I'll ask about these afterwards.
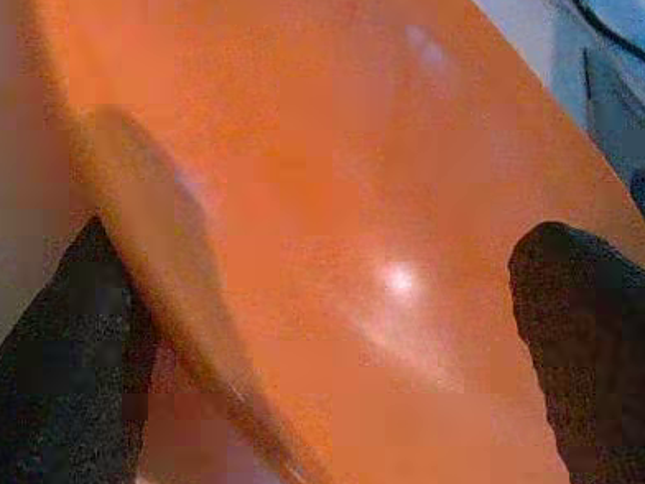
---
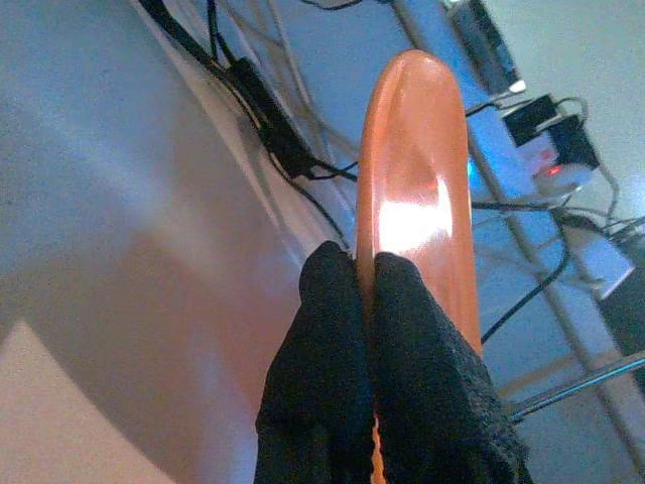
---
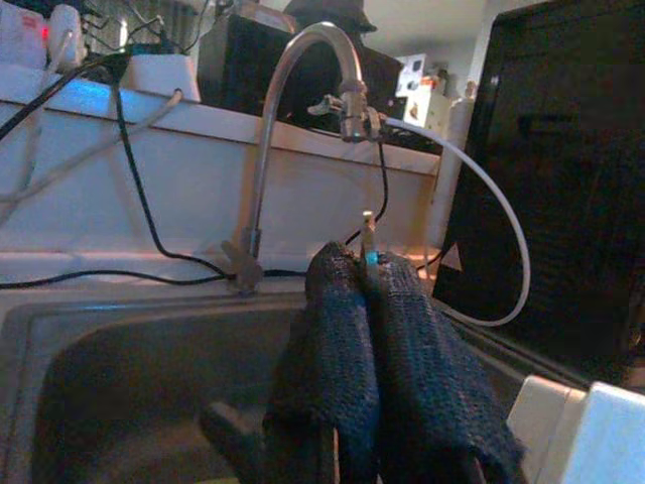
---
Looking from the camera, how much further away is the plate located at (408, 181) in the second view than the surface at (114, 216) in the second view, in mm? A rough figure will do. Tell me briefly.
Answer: About 37 millimetres.
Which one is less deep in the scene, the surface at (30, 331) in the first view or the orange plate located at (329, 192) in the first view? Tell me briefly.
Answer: The surface at (30, 331) in the first view, by the look of it.
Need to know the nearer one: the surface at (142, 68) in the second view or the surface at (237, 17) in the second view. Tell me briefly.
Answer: It looks like the surface at (142, 68) in the second view is nearer.
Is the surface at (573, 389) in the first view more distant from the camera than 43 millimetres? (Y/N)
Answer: Y
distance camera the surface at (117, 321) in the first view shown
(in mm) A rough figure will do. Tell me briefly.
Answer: 73 millimetres.
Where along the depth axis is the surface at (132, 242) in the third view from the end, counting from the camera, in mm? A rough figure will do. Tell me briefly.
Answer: 79 millimetres or so.
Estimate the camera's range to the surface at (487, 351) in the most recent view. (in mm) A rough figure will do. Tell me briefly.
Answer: About 529 millimetres from the camera.
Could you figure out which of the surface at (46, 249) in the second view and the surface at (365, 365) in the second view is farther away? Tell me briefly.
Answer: I think the surface at (46, 249) in the second view.
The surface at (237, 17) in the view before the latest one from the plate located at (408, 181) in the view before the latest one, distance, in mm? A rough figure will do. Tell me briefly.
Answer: That's roughly 367 millimetres.
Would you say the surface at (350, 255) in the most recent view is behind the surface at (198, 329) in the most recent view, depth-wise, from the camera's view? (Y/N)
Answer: N
